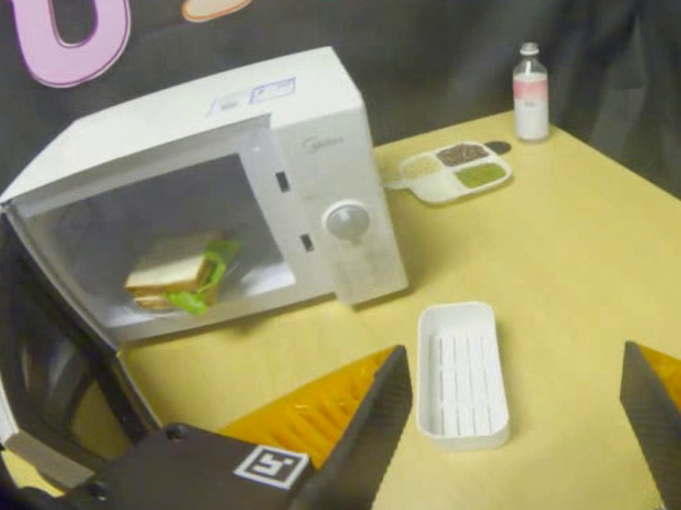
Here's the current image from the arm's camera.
Give me the range from the camera to the table at 622,275. Reply in plain English. The camera is 39.6 cm from the table at 622,275.
Give me the range from the camera to the microwave at 217,131. Reply in plain English. The camera is 35.5 cm from the microwave at 217,131.
Give me the range from the camera to the small bottle at 531,95. Reply in plain English. The camera is 60.1 cm from the small bottle at 531,95.
